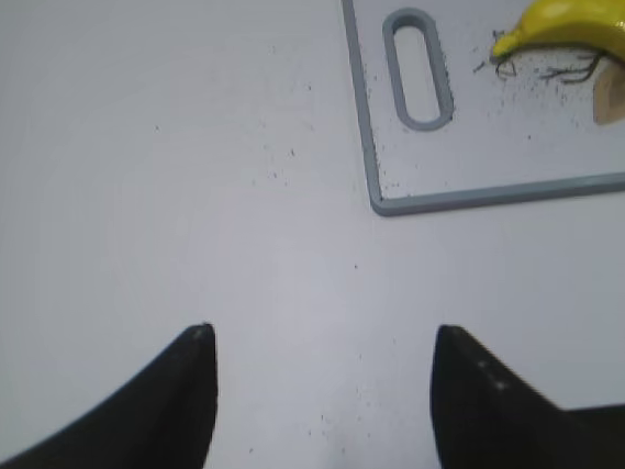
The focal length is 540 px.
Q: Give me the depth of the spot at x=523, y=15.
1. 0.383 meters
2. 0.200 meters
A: 1.
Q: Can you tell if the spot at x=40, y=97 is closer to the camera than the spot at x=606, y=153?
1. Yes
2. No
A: 2.
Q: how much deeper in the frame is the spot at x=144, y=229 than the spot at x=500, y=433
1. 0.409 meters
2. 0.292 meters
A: 2.
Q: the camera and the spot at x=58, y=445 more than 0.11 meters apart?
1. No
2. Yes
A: 1.
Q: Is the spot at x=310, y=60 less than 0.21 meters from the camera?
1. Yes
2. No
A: 2.
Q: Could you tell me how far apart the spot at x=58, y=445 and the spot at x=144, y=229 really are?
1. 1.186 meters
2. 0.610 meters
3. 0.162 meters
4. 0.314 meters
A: 4.
